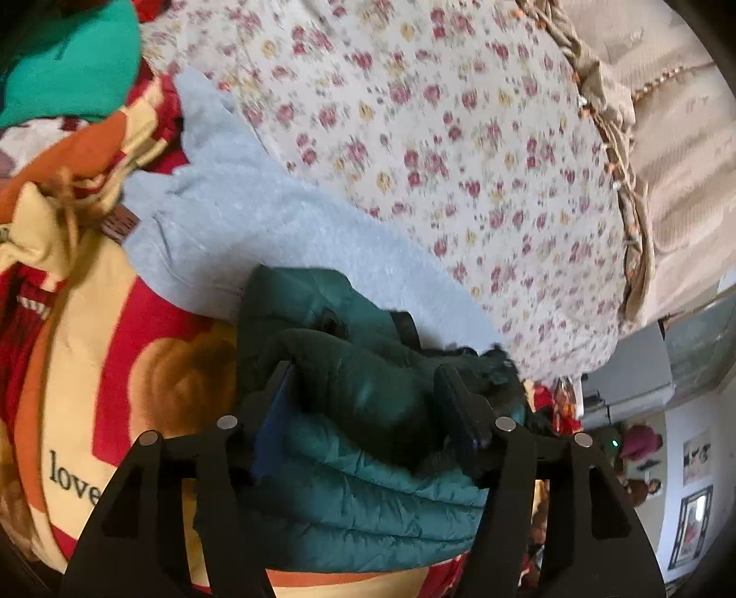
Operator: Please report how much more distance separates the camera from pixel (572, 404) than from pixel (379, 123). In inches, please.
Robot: roughly 14.5 inches
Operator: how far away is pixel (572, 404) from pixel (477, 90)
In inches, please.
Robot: roughly 36.2 inches
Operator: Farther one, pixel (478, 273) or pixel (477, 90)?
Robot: pixel (478, 273)
